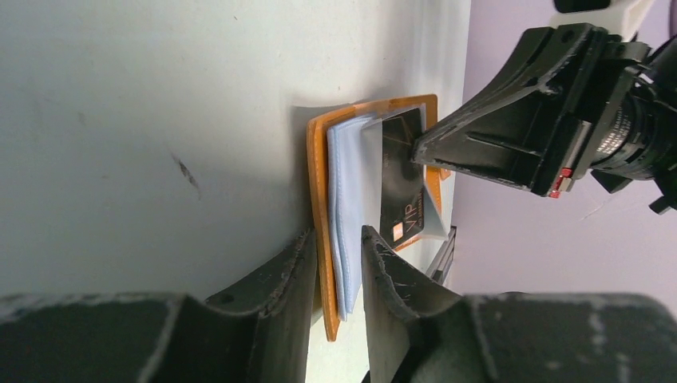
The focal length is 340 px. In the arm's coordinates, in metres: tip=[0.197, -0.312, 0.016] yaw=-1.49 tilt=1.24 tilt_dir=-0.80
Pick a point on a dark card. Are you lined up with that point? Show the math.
Dark card: at (402, 173)
Where the gripper would land, going straight down: (328, 232)
Offset right in the picture: about 0.077 m
Offset up in the picture: about 0.014 m
Picture right, in the arm's axes = (cos(yaw), sin(yaw)) = (cos(-1.49), sin(-1.49)) = (0.081, -0.997)
Picture up, in the arm's axes = (-sin(yaw), cos(yaw)) = (0.997, 0.081)
Move = offset right * picture right + offset up * picture up = 0.077 * (0.081, -0.997) + 0.014 * (0.997, 0.081) = (0.020, -0.076) m
Target = tip + move = (0.197, -0.312) + (0.020, -0.076) = (0.217, -0.388) m
Distance to move = sqrt(0.020^2 + (-0.076)^2) = 0.079 m
Lined up (within 0.02 m)? 0.079 >= 0.02, so no
